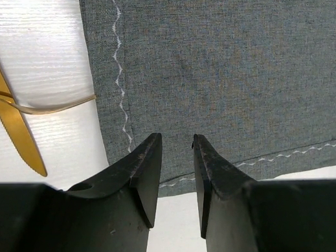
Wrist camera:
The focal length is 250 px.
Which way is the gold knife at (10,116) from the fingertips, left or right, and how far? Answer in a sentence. Measured sideways from the fingers, the position of the gold knife at (10,116) is 13.5 centimeters to the left.
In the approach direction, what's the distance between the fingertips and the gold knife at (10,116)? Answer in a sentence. To be level with the gold knife at (10,116), the gripper must still advance 4.1 centimeters.
